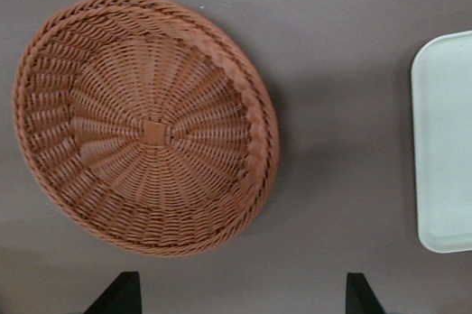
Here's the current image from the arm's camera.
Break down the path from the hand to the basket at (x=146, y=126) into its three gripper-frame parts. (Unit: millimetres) 134 millimeters left / 56 millimeters up / 261 millimeters forward
